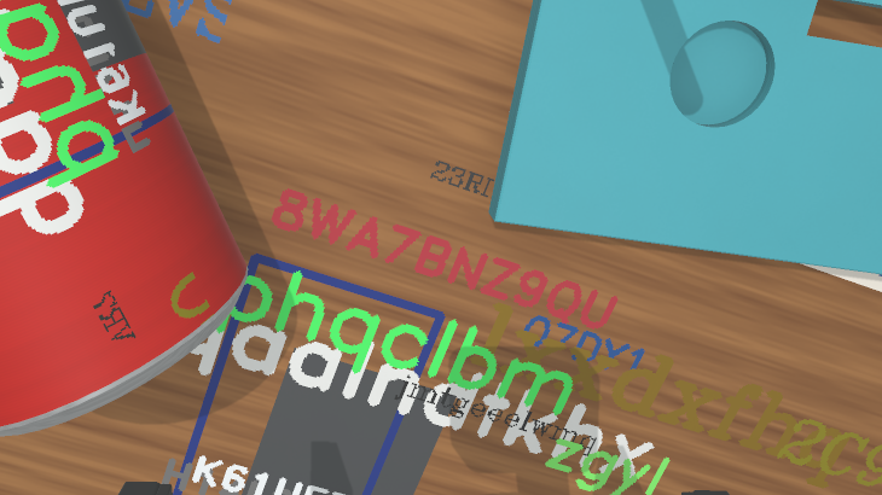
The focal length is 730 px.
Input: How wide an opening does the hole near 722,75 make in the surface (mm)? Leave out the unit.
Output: 28
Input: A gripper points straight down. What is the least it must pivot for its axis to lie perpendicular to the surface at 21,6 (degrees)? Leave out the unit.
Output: 47
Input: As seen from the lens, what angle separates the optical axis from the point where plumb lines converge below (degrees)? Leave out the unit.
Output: 21
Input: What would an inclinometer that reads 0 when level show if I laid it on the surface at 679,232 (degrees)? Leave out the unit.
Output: 0
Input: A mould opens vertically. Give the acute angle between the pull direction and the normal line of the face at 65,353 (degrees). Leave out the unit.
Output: 15
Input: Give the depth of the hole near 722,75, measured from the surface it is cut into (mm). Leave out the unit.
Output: 4
